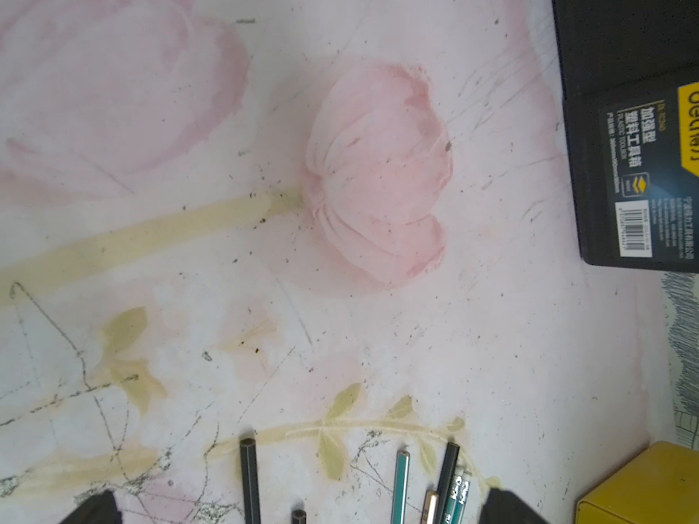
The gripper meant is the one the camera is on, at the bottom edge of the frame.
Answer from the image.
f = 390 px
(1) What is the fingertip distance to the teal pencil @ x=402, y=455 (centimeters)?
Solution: About 15.1 centimeters.
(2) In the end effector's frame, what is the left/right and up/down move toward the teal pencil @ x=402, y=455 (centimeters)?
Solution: 6.0 centimeters right, 9.4 centimeters down.
